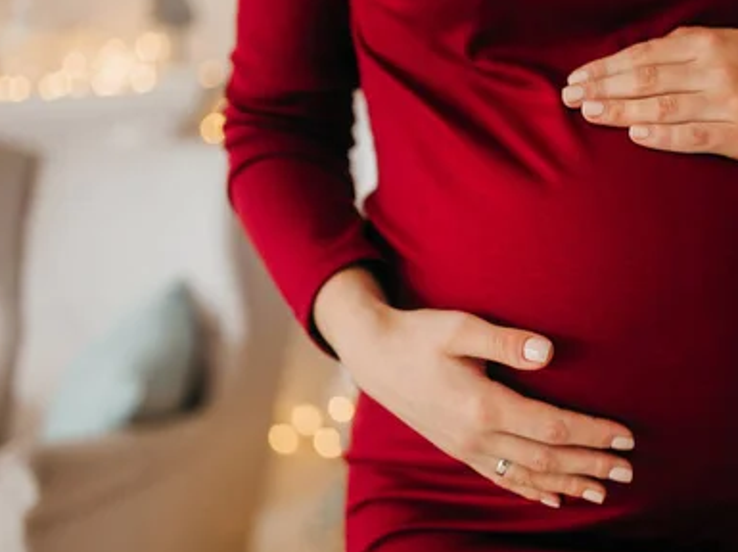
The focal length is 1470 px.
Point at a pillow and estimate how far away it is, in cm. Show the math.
Position in the image: (131, 370)
Endpoints: (45, 439), (196, 317)
Apparent size = √((196 - 45)² + (439 - 317)²) = 194 px
Real size ≈ 38.0 cm
Depth = focal length × real size / apparent size = 1470 × 38.0 / 194 = 287.9 cm
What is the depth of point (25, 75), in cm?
386.3
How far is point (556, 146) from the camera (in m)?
1.451
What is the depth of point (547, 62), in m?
1.468
